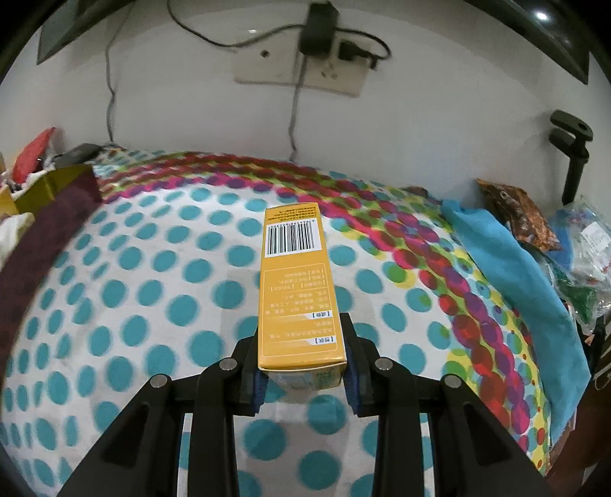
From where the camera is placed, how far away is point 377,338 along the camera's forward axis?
0.151 metres

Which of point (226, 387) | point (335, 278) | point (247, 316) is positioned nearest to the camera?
point (226, 387)

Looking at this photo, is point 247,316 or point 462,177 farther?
point 462,177

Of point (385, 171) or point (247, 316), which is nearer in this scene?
point (247, 316)

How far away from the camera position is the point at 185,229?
20.1 centimetres

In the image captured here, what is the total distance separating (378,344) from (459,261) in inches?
6.19

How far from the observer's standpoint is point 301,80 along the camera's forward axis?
0.238 m

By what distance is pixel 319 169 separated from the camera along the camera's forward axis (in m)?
0.319

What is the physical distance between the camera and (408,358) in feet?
0.466

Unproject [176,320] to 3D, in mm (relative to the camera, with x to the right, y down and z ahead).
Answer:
(-87, 41, 140)

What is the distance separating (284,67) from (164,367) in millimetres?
337

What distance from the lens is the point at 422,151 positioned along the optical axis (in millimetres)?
278

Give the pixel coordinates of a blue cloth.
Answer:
(508, 267)

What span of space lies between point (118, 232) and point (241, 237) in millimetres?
138

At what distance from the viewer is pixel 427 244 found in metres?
0.236

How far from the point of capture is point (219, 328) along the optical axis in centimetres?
14.2

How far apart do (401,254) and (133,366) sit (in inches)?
9.50

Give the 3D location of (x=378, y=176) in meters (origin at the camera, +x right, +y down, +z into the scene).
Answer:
(0.109, -0.123, 0.320)
